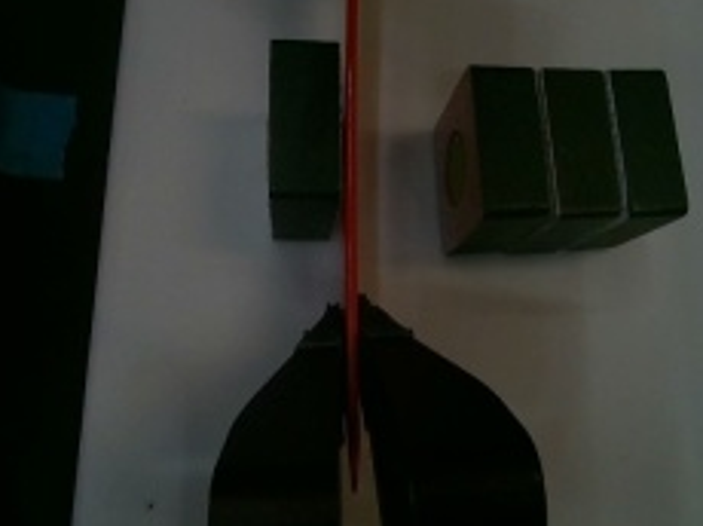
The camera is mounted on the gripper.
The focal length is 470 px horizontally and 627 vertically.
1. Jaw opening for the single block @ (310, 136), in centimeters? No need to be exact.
Around 2cm, I'd say.
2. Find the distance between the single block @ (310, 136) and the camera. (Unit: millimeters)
It's 126mm away.
